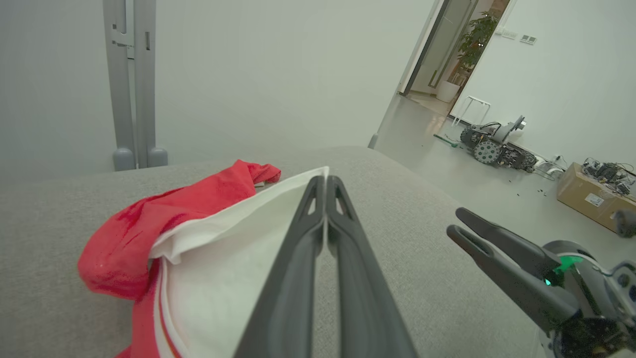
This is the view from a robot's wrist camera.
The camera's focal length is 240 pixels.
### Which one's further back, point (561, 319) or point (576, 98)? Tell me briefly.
I think point (576, 98).

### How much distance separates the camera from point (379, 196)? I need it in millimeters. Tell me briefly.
450 mm from the camera.

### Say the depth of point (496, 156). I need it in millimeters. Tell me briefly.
Looks like 2268 mm.

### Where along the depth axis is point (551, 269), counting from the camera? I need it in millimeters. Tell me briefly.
I'd estimate 179 mm.

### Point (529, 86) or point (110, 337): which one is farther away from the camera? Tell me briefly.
It would be point (529, 86).

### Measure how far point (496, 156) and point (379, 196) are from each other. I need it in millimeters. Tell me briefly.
About 2414 mm.

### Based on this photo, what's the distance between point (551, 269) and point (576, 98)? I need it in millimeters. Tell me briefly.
My estimate is 3919 mm.

